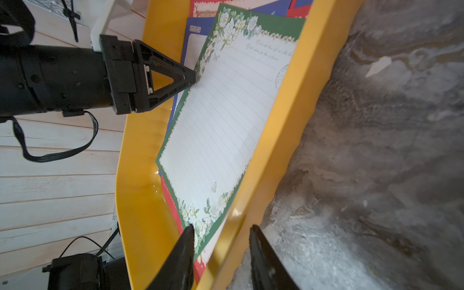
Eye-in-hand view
the stationery paper at column 221, row 115 depth along approach from the fingertips:
4.4 inches
the stationery paper at column 221, row 115 alignment move from the gripper axis:
0.1 inches to the left; 1.3 inches up
